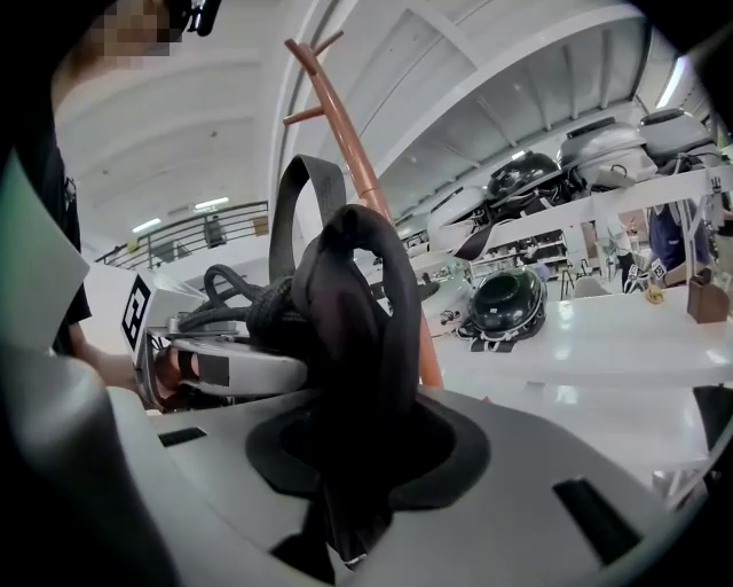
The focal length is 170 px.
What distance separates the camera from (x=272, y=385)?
0.277 feet

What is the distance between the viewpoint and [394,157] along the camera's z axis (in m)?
0.579

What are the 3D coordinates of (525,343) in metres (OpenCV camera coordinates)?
(0.601, 0.182, 0.522)

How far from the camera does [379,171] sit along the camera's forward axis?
66.8 cm

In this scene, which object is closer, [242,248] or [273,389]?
[273,389]

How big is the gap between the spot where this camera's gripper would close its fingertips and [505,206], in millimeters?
637

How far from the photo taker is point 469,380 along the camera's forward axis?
509 millimetres

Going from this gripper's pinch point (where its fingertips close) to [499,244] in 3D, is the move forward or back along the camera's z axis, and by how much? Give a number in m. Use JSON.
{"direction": "forward", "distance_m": 0.290}

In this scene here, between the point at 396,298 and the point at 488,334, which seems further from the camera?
the point at 488,334

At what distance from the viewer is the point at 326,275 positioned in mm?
88

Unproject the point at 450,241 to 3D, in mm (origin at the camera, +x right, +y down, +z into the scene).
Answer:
(237, -159, 464)

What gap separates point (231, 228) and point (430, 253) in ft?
15.172

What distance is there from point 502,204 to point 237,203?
17.275ft

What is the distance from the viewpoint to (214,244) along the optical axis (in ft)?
10.014

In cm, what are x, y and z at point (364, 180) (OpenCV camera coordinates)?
(-0.5, -15.6, 20.9)

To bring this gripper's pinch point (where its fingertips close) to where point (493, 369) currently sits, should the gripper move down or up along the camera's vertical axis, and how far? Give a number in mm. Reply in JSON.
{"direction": "down", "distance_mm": 200}

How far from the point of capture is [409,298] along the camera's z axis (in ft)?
0.245

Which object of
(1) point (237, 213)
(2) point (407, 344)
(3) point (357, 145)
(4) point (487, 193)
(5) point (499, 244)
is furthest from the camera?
(1) point (237, 213)

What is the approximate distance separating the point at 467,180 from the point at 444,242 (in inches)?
31.93

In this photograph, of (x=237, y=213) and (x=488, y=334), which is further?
(x=237, y=213)

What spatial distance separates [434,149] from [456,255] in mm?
511

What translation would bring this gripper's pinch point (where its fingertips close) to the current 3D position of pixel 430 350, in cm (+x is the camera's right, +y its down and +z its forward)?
(9.7, 2.7, 13.5)

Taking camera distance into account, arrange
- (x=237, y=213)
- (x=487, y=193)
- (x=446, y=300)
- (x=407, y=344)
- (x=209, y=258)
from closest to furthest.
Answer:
(x=407, y=344) < (x=487, y=193) < (x=446, y=300) < (x=209, y=258) < (x=237, y=213)

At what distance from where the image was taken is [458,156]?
676 millimetres

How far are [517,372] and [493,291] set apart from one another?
0.351m

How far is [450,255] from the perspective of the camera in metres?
0.488

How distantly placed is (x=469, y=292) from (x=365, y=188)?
921mm
